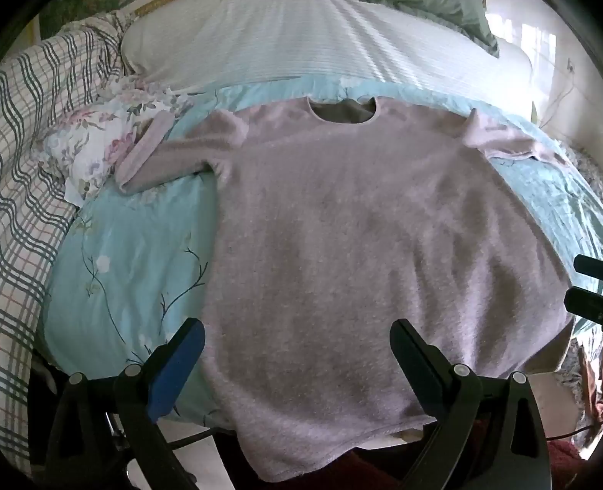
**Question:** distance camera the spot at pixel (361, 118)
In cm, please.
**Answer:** The spot at pixel (361, 118) appears at a camera distance of 41.7 centimeters.

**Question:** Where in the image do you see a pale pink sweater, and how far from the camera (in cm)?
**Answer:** (340, 234), 24.5 centimeters

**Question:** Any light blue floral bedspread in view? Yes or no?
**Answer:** Yes.

